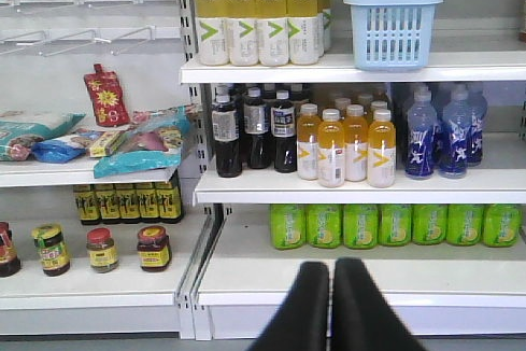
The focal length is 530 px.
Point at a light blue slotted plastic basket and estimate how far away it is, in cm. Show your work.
Position in the image: (393, 18)
Edges: (350, 20), (433, 16)
Apparent span = √((433 - 350)² + (20 - 16)²) = 83 px
Physical span ≈ 16.6 cm
Distance = focal length × physical span / apparent span = 530 × 16.6 / 83 = 106.0 cm
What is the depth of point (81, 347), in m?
1.36
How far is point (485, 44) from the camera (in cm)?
134.9
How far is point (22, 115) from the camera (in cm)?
148.2
